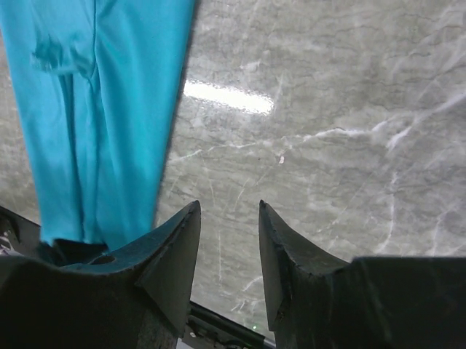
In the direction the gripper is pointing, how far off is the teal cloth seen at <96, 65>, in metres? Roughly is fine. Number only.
0.18
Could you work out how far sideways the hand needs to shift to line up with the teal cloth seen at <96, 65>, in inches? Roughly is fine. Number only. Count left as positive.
5
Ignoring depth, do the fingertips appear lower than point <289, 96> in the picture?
yes
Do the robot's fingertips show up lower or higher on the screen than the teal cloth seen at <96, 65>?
lower
